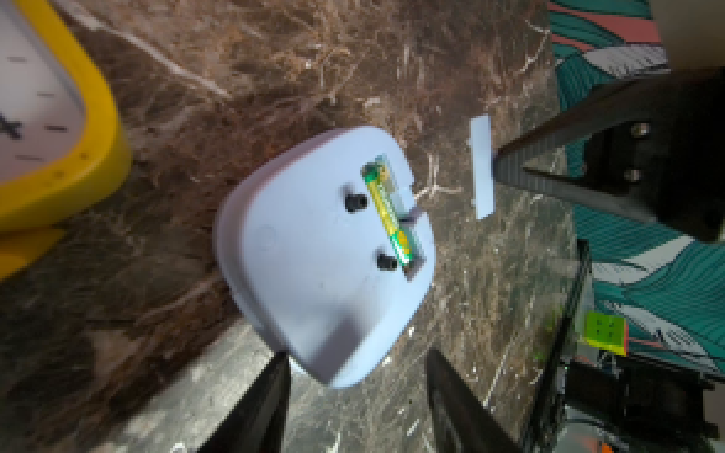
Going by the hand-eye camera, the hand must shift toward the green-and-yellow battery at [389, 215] up.
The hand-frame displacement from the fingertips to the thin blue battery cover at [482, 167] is eight centimetres right, four centimetres up and nine centimetres forward.
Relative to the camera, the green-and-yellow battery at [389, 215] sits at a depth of twelve centimetres.
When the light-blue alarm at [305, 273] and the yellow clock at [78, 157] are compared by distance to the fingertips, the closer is the light-blue alarm.
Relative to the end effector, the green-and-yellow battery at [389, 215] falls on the right.
